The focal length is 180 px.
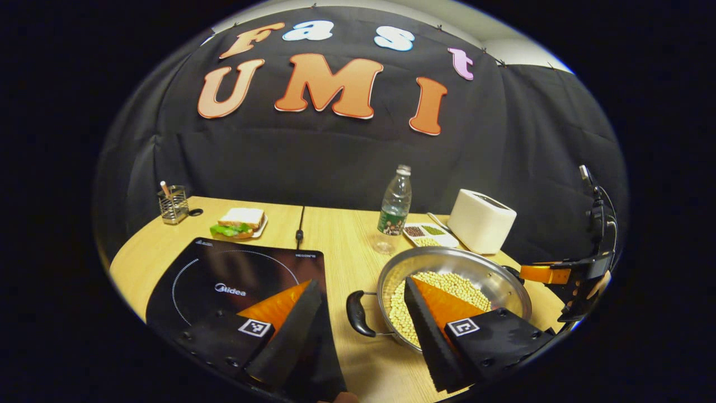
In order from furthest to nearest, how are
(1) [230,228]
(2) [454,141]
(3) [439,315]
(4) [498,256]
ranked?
1. (2) [454,141]
2. (4) [498,256]
3. (1) [230,228]
4. (3) [439,315]

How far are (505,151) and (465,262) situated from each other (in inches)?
33.92

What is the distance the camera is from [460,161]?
2.361 ft

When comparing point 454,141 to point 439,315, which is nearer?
point 439,315

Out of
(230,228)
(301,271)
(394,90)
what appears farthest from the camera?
(394,90)

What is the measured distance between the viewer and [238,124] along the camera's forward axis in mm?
502

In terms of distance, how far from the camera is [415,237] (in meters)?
0.50

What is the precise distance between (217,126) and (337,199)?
2.056 feet

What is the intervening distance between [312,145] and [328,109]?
0.16m

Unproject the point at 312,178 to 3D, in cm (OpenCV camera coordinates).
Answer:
(-17.2, -10.6, 66.4)

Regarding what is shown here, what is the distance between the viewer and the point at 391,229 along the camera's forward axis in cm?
41.3

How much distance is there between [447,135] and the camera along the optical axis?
66.3cm

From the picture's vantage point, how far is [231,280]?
0.20 meters

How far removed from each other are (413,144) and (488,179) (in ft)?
1.69

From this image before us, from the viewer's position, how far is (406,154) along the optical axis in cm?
68.4

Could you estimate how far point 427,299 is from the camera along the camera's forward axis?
0.355 feet

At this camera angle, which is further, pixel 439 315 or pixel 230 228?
pixel 230 228

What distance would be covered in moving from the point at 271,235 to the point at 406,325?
0.38 meters

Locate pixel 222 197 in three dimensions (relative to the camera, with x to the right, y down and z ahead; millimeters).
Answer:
(-591, -26, 618)

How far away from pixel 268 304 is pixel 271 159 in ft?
2.06

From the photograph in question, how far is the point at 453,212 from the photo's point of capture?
1.990 ft

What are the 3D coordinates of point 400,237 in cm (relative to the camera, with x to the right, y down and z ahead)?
(10.5, 9.5, 42.7)

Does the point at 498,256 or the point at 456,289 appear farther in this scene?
the point at 498,256
